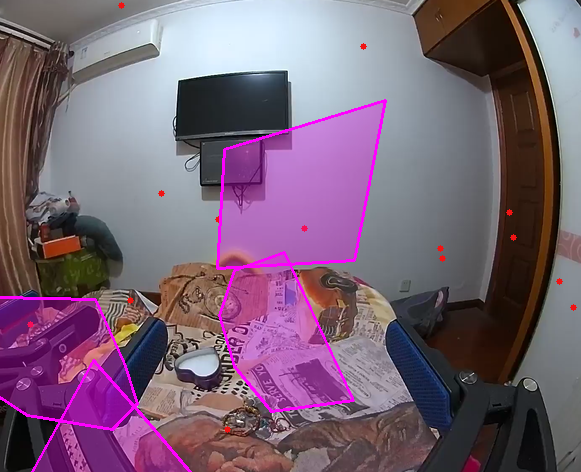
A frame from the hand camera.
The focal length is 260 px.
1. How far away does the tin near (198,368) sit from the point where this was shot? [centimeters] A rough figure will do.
45 cm
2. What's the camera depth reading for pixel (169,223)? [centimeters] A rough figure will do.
164 cm
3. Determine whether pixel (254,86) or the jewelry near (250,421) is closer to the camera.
the jewelry near (250,421)
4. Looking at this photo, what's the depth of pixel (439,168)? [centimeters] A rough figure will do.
163 cm
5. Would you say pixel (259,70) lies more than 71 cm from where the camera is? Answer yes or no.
yes
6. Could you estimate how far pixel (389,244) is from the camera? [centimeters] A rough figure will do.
172 cm
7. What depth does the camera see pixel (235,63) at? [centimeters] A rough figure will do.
145 cm
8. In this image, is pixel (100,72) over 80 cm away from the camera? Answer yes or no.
yes
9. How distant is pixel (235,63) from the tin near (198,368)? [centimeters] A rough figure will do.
177 cm
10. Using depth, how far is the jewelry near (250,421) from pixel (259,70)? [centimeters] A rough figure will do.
181 cm
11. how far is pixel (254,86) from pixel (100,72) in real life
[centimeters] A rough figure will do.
139 cm
